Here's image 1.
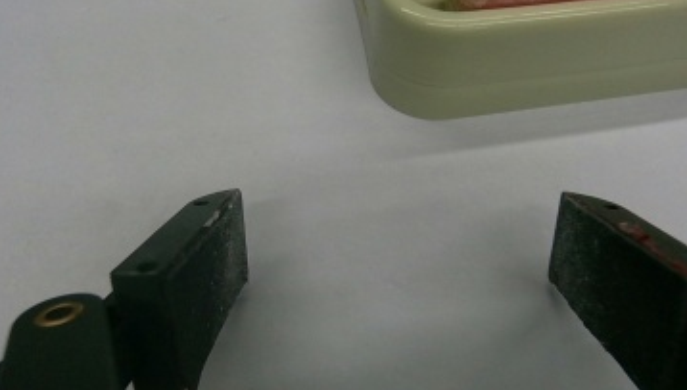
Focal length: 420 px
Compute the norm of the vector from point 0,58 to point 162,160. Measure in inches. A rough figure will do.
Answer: 3
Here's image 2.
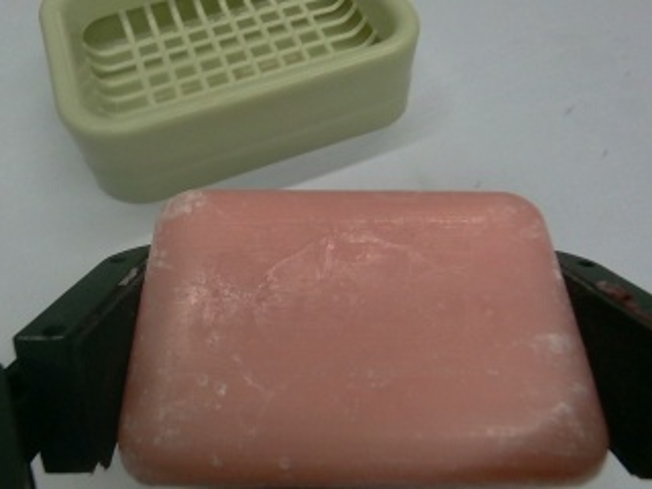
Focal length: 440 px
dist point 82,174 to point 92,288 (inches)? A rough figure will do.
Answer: 4
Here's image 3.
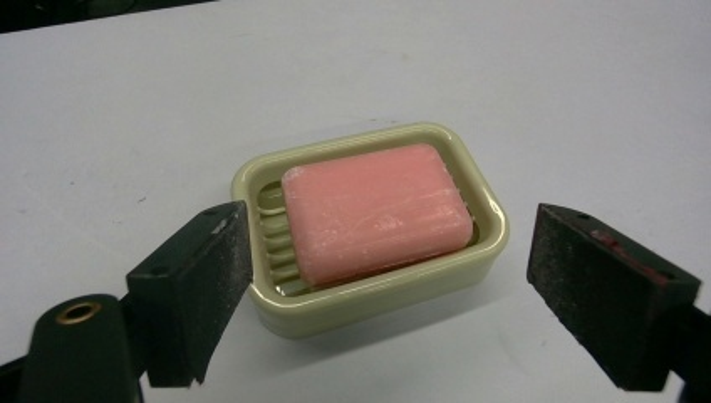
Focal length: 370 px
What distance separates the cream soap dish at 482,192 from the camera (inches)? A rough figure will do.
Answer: 7
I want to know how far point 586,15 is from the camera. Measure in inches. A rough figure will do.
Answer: 13
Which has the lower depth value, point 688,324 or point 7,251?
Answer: point 688,324
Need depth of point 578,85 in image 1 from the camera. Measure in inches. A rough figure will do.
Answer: 5
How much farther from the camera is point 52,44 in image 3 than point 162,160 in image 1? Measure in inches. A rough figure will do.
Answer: 6
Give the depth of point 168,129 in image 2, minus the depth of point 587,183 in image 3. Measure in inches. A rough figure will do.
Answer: -4
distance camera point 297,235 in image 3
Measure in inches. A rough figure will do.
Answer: 6
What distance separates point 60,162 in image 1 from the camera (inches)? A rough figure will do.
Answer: 5
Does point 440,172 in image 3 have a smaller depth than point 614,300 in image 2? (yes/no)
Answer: no
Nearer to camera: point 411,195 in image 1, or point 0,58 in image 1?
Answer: point 411,195 in image 1
